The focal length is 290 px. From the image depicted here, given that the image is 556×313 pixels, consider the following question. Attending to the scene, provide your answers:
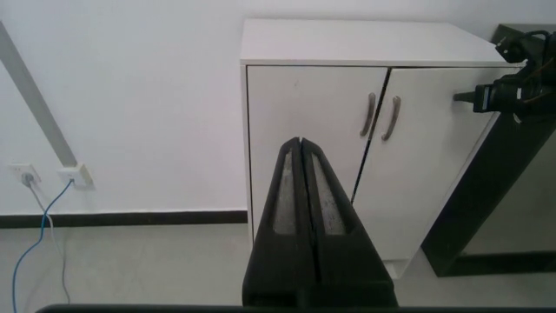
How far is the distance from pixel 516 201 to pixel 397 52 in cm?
52.1

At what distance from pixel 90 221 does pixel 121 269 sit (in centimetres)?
22.0

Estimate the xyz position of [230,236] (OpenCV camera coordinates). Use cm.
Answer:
(-16.2, 26.6, 100.3)

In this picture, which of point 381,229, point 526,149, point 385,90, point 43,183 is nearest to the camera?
point 385,90

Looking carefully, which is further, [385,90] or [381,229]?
[381,229]

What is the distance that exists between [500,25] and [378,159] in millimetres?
454

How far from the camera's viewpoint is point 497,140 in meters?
0.662

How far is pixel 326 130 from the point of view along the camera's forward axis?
514mm

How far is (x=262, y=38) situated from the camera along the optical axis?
1.622 ft

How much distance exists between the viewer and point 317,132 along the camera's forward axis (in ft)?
1.687

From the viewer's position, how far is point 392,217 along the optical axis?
2.292ft

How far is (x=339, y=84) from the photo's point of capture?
45.8 centimetres

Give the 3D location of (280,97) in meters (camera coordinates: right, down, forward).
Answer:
(0.005, -0.103, 0.462)

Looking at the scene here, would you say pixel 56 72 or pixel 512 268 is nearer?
pixel 56 72

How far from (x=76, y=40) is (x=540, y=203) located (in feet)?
3.846

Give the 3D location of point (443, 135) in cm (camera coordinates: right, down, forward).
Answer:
(31.8, -5.0, 54.2)

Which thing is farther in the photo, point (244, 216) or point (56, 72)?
point (244, 216)

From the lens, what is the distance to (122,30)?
0.623m

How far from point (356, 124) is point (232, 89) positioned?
0.354 meters

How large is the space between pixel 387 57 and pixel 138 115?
624 mm

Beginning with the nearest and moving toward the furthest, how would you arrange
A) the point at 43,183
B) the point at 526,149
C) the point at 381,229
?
1. the point at 526,149
2. the point at 381,229
3. the point at 43,183

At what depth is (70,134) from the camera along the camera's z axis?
778 mm

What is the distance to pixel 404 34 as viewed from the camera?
55.2cm
